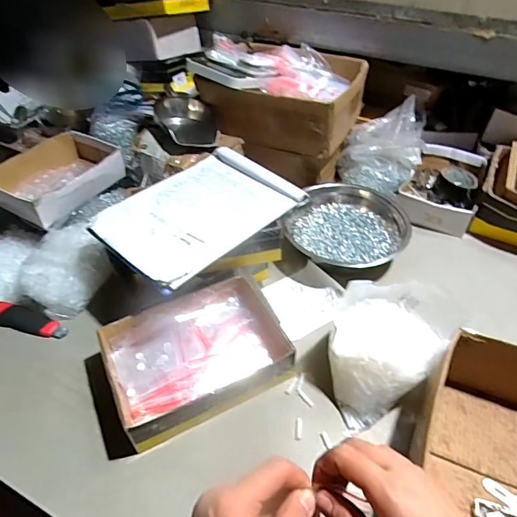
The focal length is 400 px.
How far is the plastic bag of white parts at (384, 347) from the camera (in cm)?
60.9
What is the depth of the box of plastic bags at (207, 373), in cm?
62.2
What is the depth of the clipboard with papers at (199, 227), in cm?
67.4
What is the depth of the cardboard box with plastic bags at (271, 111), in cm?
92.7
